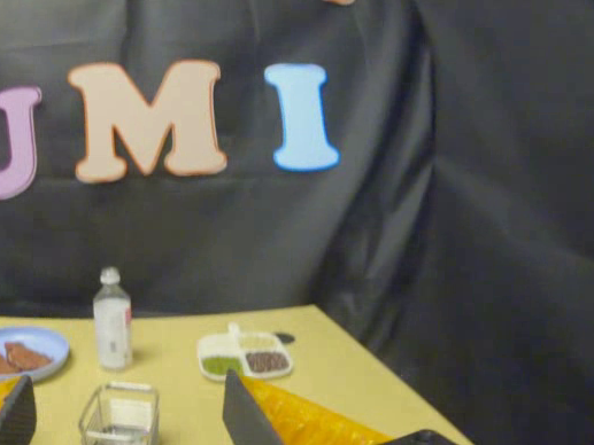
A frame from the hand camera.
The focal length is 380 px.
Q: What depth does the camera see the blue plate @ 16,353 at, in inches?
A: Approximately 18.4 inches.
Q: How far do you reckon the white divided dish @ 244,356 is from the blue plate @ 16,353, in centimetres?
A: Best guess: 40.1 centimetres.
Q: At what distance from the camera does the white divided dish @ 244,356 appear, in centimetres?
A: Somewhere near 61.6 centimetres.
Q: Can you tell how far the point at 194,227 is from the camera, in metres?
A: Around 0.851 metres.
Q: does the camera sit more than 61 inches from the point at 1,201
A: no
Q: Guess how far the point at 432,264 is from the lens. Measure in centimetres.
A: It's about 101.8 centimetres away.
